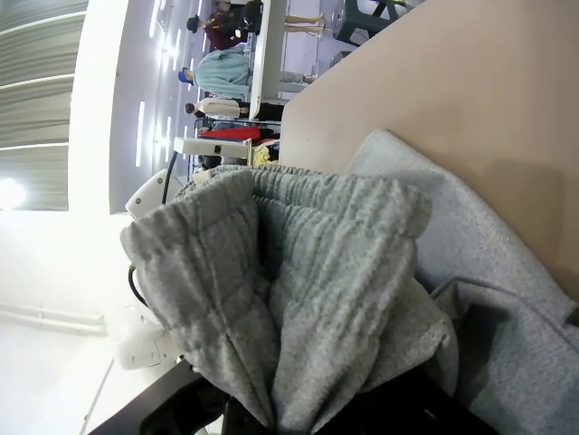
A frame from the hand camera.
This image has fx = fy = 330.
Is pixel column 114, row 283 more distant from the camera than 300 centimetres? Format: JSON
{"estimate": true}
